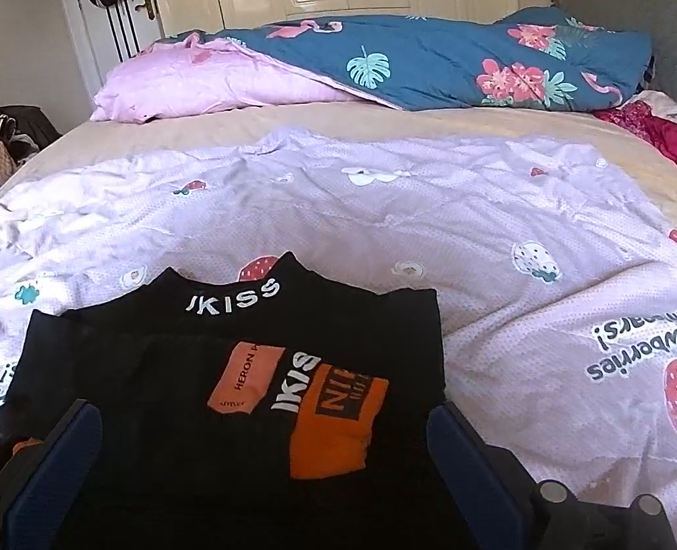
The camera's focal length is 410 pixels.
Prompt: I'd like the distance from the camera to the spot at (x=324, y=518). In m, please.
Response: 0.204

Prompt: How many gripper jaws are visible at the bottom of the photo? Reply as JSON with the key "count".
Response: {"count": 2}

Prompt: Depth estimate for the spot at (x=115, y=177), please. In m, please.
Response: 0.620

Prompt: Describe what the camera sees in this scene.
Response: A black garment with white lettering and orange patches lies on a bed, on top of a pale lilac cover printed with strawberries. Bunched bedding in pink and in dark blue with flowers and leaves lies farther back. Two dark gripper jaws show at the lower left and lower right.

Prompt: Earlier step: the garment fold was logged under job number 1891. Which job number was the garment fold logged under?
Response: Job number 1891

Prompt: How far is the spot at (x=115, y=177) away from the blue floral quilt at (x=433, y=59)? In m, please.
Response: 0.782

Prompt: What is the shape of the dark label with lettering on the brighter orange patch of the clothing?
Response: Roughly rectangular

